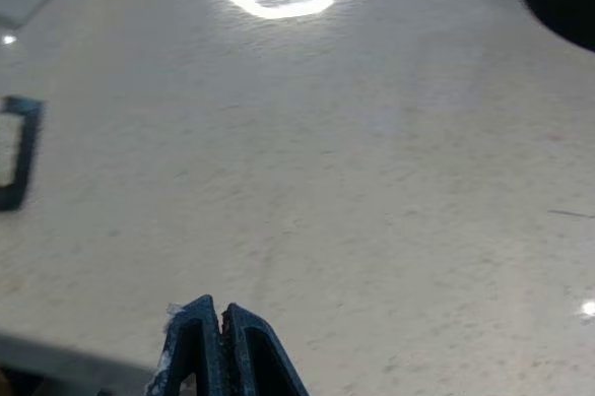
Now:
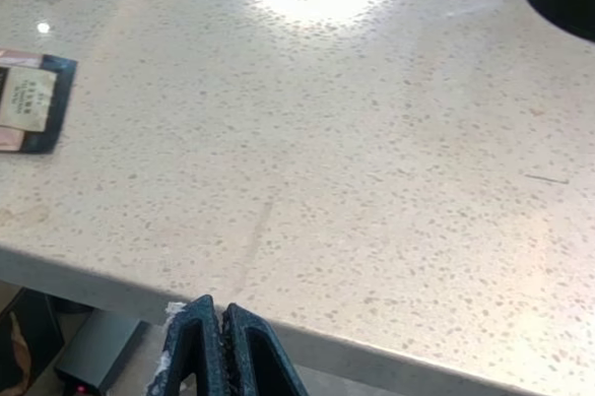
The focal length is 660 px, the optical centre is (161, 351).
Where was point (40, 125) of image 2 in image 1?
[5, 178]
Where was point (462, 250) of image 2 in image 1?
[489, 302]
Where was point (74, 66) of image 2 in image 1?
[41, 107]
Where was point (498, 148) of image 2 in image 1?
[516, 181]
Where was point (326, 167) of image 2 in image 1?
[329, 211]
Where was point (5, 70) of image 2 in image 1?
out of view
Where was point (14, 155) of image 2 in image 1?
out of view
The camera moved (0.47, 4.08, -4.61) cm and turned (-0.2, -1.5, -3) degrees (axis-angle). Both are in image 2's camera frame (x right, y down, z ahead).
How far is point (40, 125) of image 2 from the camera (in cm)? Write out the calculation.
Match in image 1: (5, 178)
Lens distortion: small
With the camera's turn undone = (5, 178) rotated by (0.2, 1.5, 3) degrees = (32, 169)
Parallax in y = 169 − 125 = 44 px
Pixels from centre = 169 − 351 = -182 px
Depth = (focal length × move down − pixels from centre × move ahead) / parallax = (660 × 4.08 − (-182) × (-4.61)) / 44 = (2692.8 − 839.02) / 44 = 1853.78 / 44 = 42.1 cm
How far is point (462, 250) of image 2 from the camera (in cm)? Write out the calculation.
Match in image 1: (489, 302)
Lens distortion: small
With the camera's turn undone = (489, 302) rotated by (0.2, 1.5, 3) degrees = (513, 317)
Parallax in y = 317 − 250 = 67 px
Pixels from centre = 317 − 351 = -34 px
Depth = (focal length × move down − pixels from centre × move ahead) / parallax = (660 × 4.08 − (-34) × (-4.61)) / 67 = (2692.8 − 156.74) / 67 = 2536.06 / 67 = 37.9 cm
